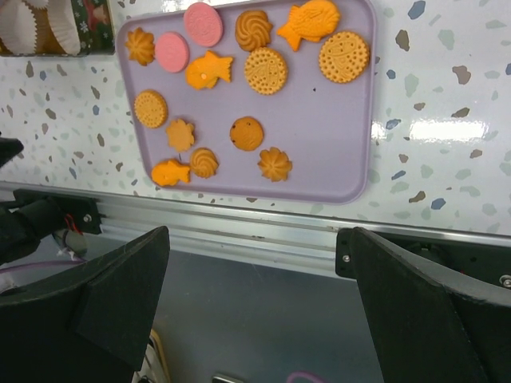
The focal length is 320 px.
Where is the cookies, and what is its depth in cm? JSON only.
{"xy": [265, 70], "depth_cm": 33.1}
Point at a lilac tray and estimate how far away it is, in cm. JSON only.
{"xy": [319, 136], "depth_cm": 35.5}
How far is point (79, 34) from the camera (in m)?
0.351
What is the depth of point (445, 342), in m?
0.072
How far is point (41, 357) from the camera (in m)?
0.066
